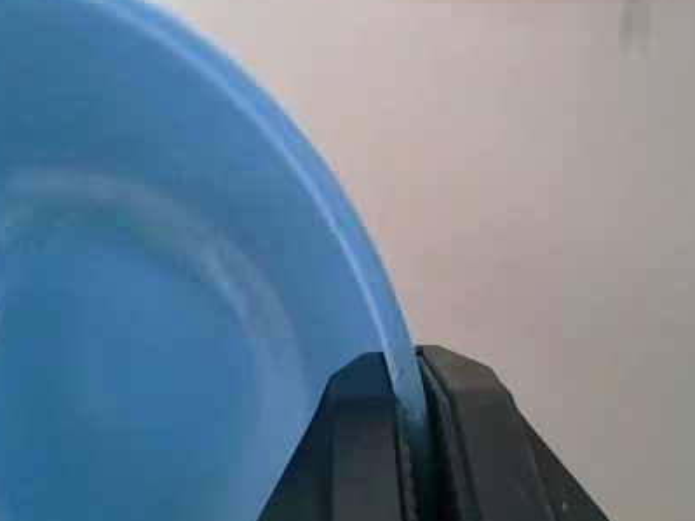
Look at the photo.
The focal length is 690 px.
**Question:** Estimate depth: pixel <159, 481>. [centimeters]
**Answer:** Roughly 12.7 cm.

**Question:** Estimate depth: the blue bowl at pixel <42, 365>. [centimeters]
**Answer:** Roughly 13.1 cm.

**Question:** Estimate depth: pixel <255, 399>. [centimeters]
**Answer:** Roughly 12.3 cm.

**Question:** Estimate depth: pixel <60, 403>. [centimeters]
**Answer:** Roughly 13.1 cm.

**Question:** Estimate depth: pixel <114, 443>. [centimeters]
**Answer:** Roughly 12.9 cm.

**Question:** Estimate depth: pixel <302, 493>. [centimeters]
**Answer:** Roughly 6.5 cm.

